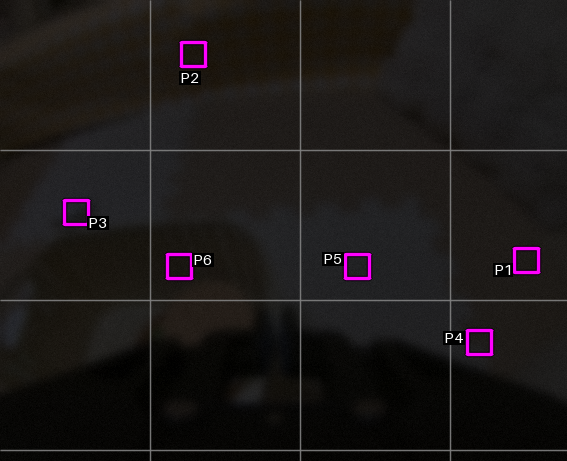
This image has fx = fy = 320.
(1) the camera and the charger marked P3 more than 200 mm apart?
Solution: yes
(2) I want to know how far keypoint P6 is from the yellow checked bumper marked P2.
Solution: 379 mm
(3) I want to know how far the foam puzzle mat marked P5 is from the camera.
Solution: 290 mm
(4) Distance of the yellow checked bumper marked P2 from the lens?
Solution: 447 mm
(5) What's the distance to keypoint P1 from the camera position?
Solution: 273 mm
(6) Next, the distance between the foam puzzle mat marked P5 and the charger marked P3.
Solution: 338 mm
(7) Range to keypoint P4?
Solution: 227 mm
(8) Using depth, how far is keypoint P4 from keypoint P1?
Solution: 122 mm
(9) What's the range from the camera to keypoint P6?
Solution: 240 mm
